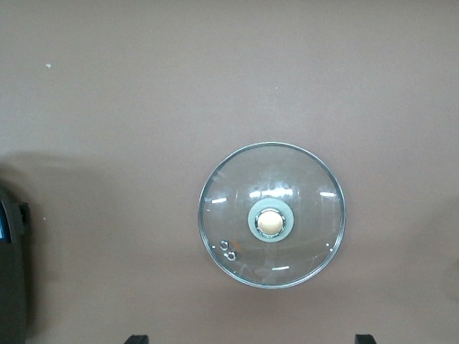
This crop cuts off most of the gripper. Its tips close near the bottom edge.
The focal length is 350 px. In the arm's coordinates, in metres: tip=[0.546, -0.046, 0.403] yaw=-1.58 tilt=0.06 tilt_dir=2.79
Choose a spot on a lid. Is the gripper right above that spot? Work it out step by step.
Lid: at (273, 211)
Going straight down, the gripper lands at: (272, 220)
Gap right in the picture ≈ 0.001 m
Gap up in the picture ≈ 0.013 m
Picture right, in the arm's axes = (cos(yaw), sin(yaw)) = (cos(-1.58), sin(-1.58)) = (-0.009, -1.000)
Picture up, in the arm's axes = (-sin(yaw), cos(yaw)) = (1.000, -0.009)
Move = gap right * picture right + gap up * picture up = 0.001 * (-0.009, -1.000) + 0.013 * (1.000, -0.009) = (0.013, -0.001) m
Target = tip + move = (0.546, -0.046) + (0.013, -0.001) = (0.559, -0.047) m
Distance to move = sqrt(0.013^2 + (-0.001)^2) = 0.013 m
Lined up (within 0.02 m)? 0.013 < 0.02, so yes
